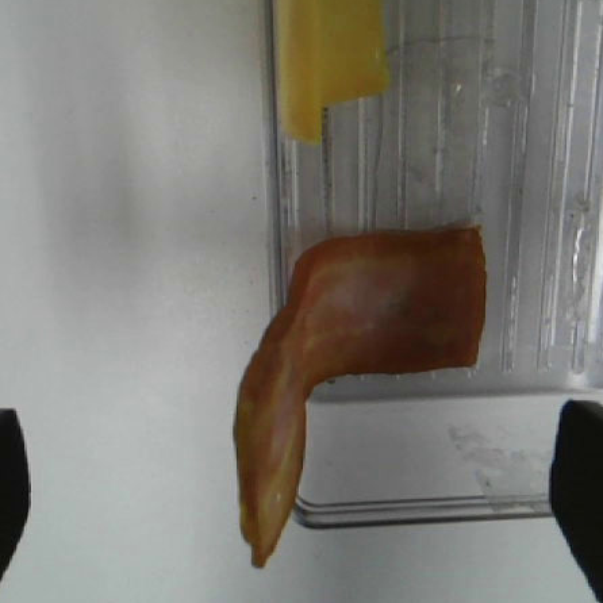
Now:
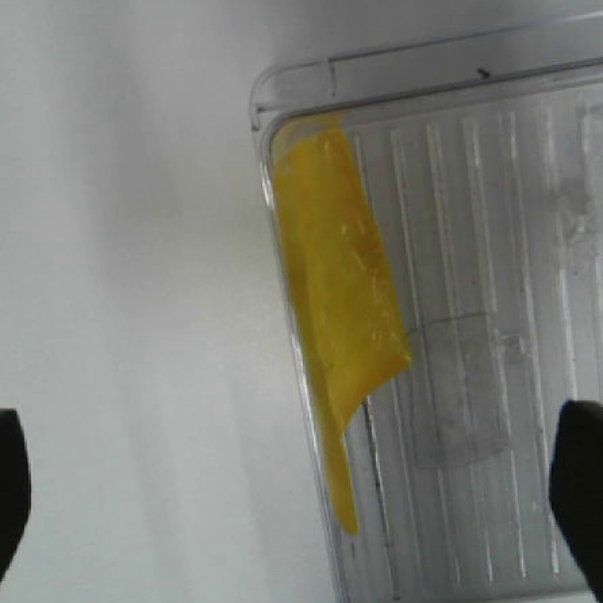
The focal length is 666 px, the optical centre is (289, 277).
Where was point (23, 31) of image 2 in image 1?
out of view
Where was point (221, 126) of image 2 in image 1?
out of view
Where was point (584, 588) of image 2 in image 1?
[537, 387]
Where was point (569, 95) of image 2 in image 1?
out of view
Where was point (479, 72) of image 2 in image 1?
out of view
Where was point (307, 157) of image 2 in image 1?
out of view
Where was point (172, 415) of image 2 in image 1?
[89, 120]
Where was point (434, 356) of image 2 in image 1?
[413, 84]
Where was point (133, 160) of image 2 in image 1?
out of view
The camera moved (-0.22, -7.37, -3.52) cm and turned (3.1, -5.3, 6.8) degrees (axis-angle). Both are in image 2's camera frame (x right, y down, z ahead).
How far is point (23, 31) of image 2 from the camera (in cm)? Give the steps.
Same point in image 1: out of view, so can't triangulate
Estimated depth ≈ 20.1 cm
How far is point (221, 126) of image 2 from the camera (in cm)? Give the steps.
Same point in image 1: out of view, so can't triangulate
Estimated depth ≈ 20.5 cm
